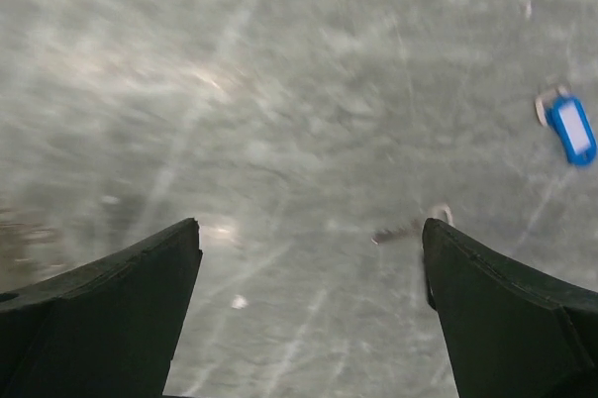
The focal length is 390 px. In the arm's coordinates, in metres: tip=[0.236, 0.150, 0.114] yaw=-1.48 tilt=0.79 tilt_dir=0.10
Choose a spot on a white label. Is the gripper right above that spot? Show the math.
White label: at (570, 117)
Spot straight below the gripper: (320, 194)
Gap right in the image ≈ 0.159 m
Gap up in the image ≈ 0.049 m
Image right, in the arm's axes = (cos(yaw), sin(yaw)) = (cos(-1.48), sin(-1.48)) = (0.091, -0.996)
Image up, in the arm's axes = (-sin(yaw), cos(yaw)) = (0.996, 0.091)
Move = gap right · image right + gap up · image up = 0.159 · (0.091, -0.996) + 0.049 · (0.996, 0.091) = (0.063, -0.154) m
Goal = tip + move = (0.236, 0.150) + (0.063, -0.154) = (0.299, -0.004) m
Distance to move = √(0.063² + (-0.154)²) = 0.166 m
Lined up (within 0.02 m)? 0.166 ≥ 0.02, so no
